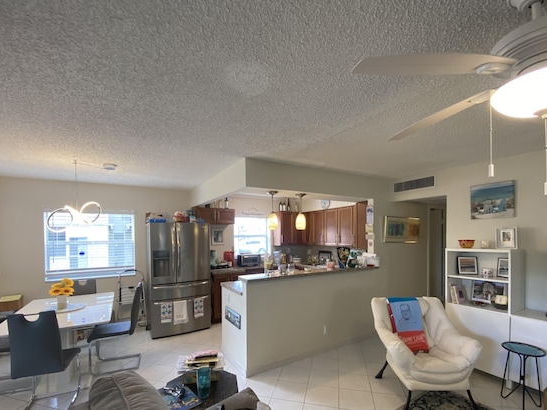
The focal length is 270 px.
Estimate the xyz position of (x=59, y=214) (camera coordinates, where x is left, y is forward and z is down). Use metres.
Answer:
(3.73, 4.69, 0.17)

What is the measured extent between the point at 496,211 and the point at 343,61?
3.21 metres

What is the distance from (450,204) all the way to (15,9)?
4.54 metres

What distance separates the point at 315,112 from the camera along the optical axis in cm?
200

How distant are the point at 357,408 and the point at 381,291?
7.13ft

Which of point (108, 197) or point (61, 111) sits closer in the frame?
point (61, 111)

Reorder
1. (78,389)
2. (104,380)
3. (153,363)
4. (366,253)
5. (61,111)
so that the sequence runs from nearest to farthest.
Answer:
(104,380) < (61,111) < (78,389) < (153,363) < (366,253)

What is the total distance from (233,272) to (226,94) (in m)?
4.07

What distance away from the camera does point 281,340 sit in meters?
3.30

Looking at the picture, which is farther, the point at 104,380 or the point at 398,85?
the point at 398,85

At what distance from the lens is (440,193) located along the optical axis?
3.94m

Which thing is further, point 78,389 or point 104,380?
point 78,389

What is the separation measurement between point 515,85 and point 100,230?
18.8 feet

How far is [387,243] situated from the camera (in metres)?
4.52

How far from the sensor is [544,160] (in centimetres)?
294

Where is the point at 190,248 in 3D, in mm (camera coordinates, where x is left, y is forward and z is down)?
(1436, 4656, 754)

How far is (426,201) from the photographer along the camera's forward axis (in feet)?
15.9

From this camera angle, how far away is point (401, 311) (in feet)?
9.76

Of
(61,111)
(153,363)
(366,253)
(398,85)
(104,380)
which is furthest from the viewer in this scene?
(366,253)

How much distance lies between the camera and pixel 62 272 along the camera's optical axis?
4.58m

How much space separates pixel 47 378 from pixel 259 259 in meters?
3.81

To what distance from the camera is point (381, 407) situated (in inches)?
97.5

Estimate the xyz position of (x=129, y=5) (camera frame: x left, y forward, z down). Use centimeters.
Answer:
(54, 102, -75)
